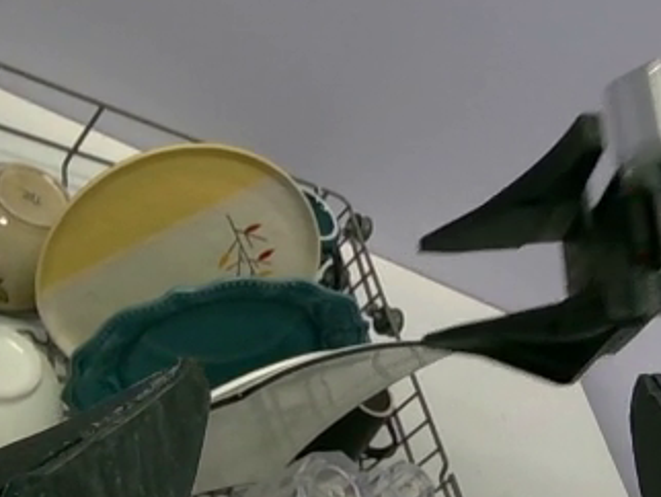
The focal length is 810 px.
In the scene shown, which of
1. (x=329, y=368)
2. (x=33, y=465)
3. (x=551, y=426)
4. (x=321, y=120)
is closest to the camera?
(x=33, y=465)

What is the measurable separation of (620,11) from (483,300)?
0.445 metres

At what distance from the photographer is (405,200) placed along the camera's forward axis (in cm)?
95.6

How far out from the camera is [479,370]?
0.984 m

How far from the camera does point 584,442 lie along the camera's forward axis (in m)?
1.025

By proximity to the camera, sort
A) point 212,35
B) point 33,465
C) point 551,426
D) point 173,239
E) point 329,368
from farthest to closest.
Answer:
point 551,426 → point 212,35 → point 173,239 → point 329,368 → point 33,465

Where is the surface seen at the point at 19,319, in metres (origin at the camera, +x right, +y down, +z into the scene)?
(-0.227, 0.054, 0.630)

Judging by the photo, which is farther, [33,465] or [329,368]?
[329,368]

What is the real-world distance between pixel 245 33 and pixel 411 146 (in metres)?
0.222

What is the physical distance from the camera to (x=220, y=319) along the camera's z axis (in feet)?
1.796

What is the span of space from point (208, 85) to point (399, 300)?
1.110 ft

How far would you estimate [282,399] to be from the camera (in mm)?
486

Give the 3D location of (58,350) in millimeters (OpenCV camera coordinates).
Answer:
(-199, 77, 628)

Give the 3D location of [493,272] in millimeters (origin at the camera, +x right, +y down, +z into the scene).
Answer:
(221, 32, 1066)

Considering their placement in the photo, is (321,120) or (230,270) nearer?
(230,270)

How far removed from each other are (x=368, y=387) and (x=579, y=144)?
255 mm

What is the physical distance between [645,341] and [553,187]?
2.773 ft

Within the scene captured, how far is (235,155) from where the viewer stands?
59.4 cm

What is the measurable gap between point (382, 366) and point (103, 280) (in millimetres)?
216

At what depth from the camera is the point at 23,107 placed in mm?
797

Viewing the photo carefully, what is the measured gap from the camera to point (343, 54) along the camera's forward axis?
0.811 m

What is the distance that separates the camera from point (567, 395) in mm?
1085

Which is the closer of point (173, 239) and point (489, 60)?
point (173, 239)
